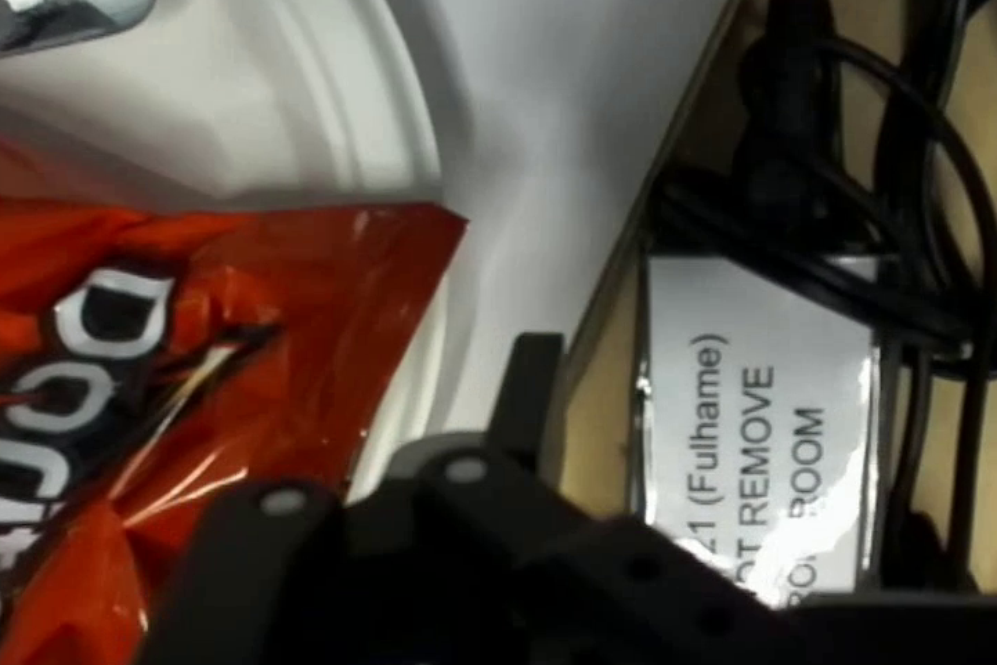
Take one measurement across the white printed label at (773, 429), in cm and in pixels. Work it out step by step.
Physical size ≈ 4.2 cm
Edge pixels: (640, 428), (871, 431)
Size in the image = √((871 − 640)² + (431 − 428)²) = 231 px
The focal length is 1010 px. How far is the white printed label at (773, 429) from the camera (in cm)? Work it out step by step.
Depth = focal length × physical size / size in the image = 1010 × 4.2 / 231 = 18.4 cm
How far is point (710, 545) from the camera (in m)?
0.19
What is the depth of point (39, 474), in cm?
16.2
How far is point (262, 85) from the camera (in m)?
0.21
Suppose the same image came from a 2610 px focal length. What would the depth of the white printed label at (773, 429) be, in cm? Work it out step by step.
Depth = focal length × physical size / size in the image = 2610 × 4.2 / 231 = 47.5 cm
